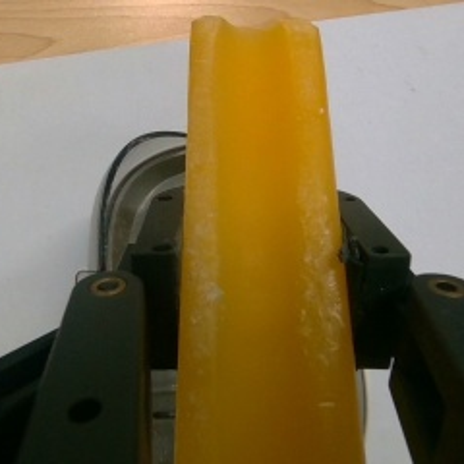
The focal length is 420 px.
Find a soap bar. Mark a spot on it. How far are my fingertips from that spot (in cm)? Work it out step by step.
Where the fingertips would meet: pixel (244, 214), depth ≈ 10.8 cm
Soap bar: pixel (267, 391), depth ≈ 7.3 cm
Forward = object depth − fingertip depth = 7.3 − 10.8 = -3.5 cm
Right of the fingertips ≈ 0.3 cm
Down from the fingertips ≈ 3.2 cm
Straight-line distance = √(forward² + right² + down²) = √((-3.5)² + 0.3² + 3.2²) = 4.8 cm
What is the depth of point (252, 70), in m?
0.097
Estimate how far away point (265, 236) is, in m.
0.083
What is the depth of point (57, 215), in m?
0.183
